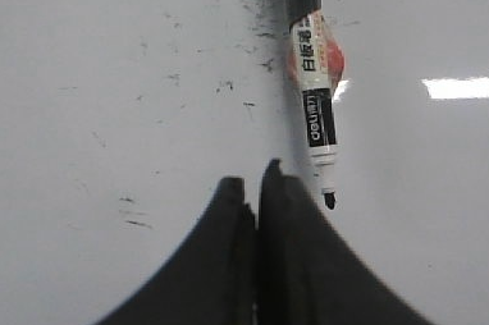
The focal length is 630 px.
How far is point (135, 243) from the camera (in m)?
0.329
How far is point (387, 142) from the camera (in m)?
0.328
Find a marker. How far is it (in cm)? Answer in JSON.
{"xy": [318, 62], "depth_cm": 30.8}
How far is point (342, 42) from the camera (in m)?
0.335
